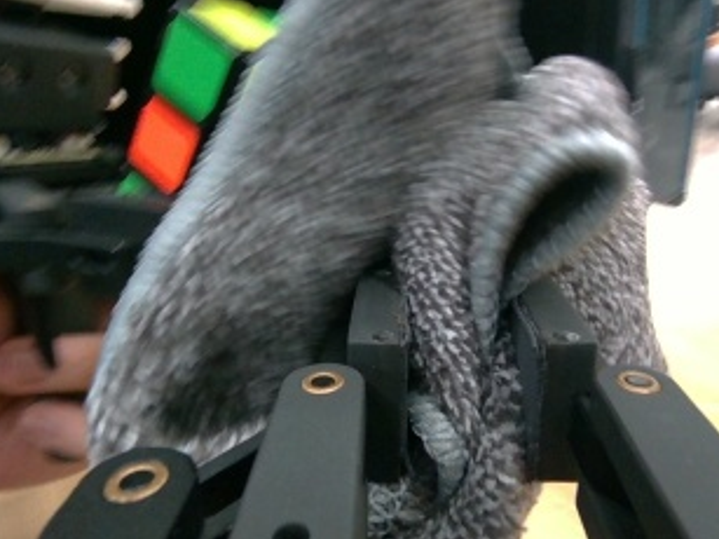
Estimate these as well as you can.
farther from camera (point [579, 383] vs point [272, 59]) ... point [272, 59]
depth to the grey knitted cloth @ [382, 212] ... 90 millimeters
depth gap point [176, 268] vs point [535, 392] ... 32 millimeters
